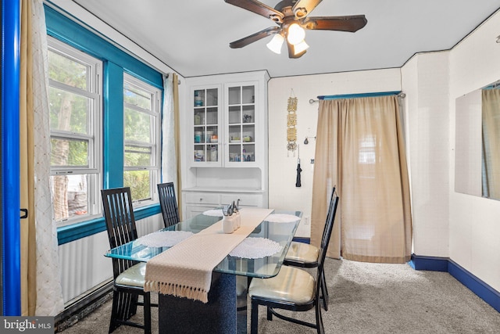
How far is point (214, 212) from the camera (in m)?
2.547
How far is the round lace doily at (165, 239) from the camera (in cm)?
172.5
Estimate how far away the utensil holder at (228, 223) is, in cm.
180.6
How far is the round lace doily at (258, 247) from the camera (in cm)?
152.0
